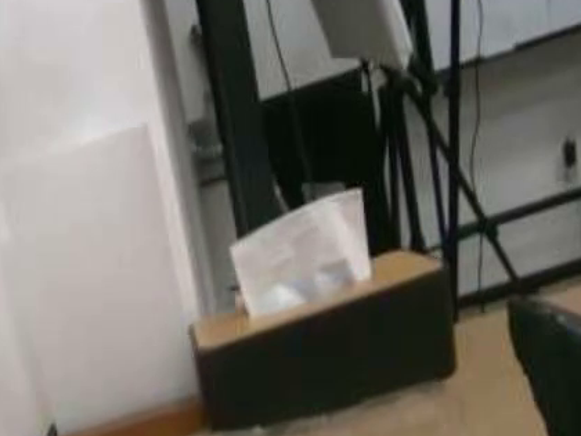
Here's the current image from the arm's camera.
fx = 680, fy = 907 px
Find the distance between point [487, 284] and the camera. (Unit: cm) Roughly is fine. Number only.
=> 292
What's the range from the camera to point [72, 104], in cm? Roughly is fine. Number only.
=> 63
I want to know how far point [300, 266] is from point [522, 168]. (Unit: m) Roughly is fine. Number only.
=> 2.41
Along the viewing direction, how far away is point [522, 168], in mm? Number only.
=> 2869
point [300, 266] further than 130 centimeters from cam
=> nope
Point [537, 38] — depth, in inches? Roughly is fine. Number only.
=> 101
